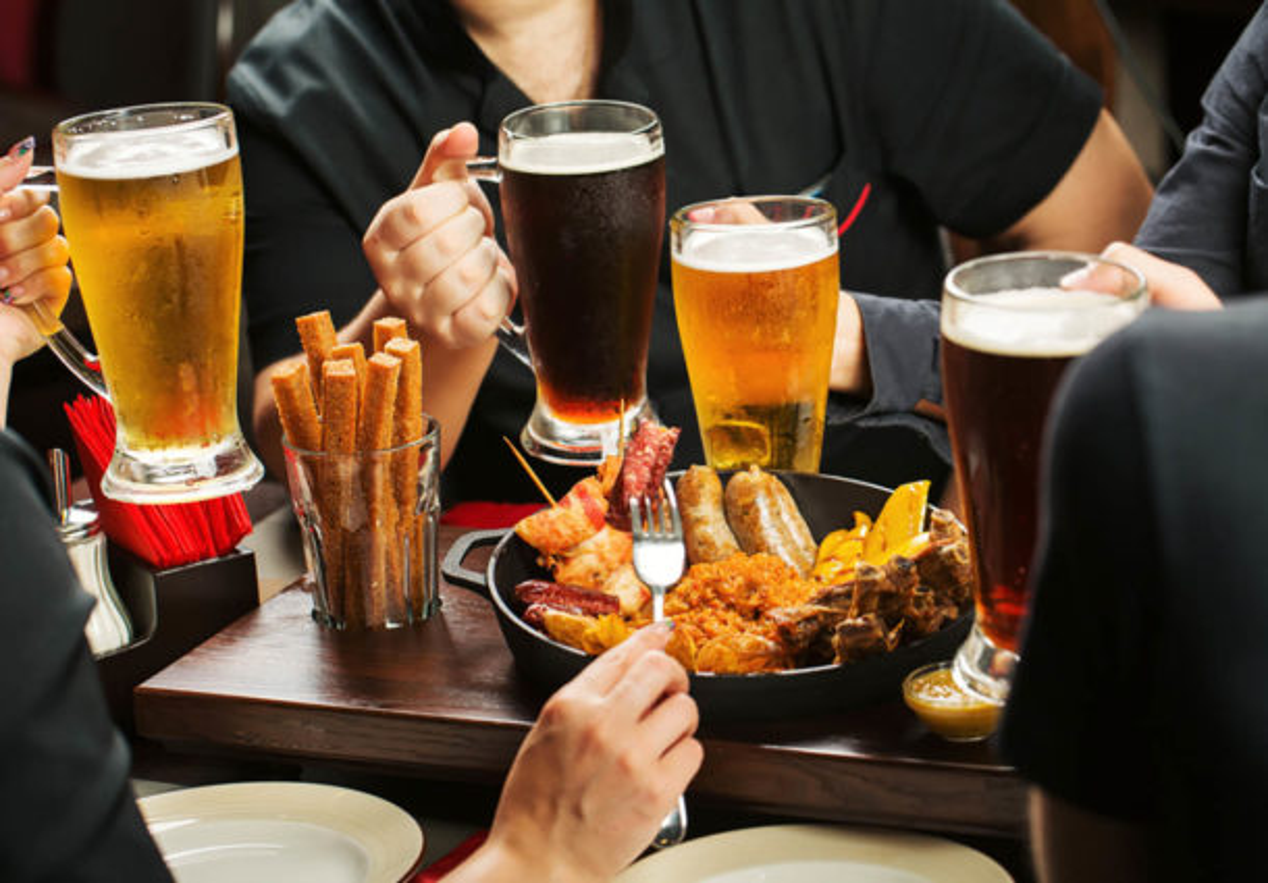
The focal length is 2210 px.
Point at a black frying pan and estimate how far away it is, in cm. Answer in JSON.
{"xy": [711, 688], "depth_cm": 111.4}
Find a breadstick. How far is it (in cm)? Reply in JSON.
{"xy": [408, 462], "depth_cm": 129.3}
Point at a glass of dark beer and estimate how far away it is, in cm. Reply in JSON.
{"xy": [1009, 418], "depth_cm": 101.0}
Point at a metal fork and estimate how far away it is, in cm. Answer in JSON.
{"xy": [659, 578], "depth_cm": 119.2}
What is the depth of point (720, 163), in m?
1.764
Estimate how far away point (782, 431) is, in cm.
130.2
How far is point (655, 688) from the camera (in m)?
1.085
